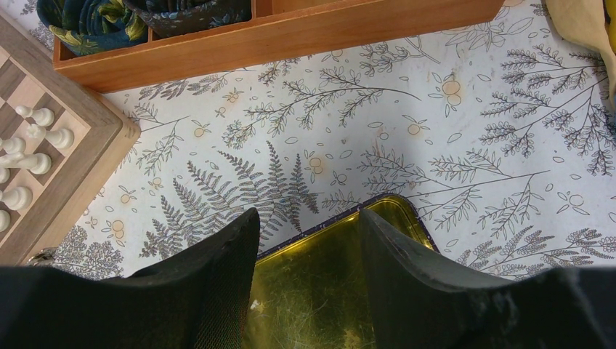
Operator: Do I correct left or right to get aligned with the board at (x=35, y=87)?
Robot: left
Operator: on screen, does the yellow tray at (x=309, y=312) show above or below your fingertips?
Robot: below
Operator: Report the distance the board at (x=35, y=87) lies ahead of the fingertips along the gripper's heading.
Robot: 15.9 centimeters
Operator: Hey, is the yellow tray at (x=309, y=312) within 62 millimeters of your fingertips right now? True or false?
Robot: false
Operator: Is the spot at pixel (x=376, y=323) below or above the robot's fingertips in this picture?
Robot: below
